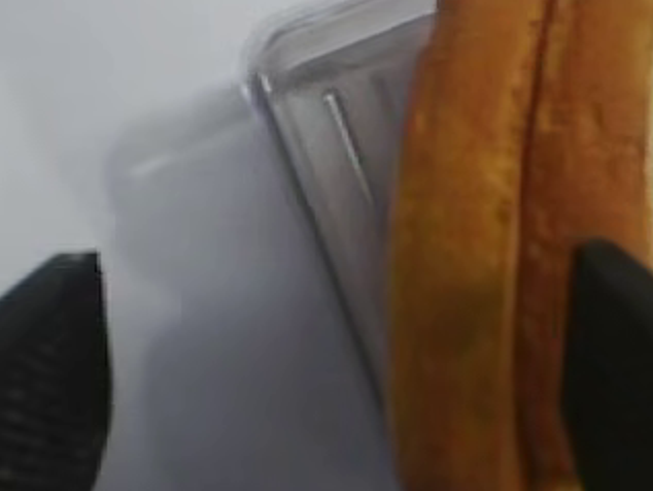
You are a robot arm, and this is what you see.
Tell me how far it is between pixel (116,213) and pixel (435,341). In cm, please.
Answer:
10.3
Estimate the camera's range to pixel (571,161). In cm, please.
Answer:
13.7
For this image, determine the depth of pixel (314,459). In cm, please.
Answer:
23.3
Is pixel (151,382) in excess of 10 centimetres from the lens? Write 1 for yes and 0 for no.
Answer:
1
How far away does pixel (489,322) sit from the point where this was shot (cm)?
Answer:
13.9
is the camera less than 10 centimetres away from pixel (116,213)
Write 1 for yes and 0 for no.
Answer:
0
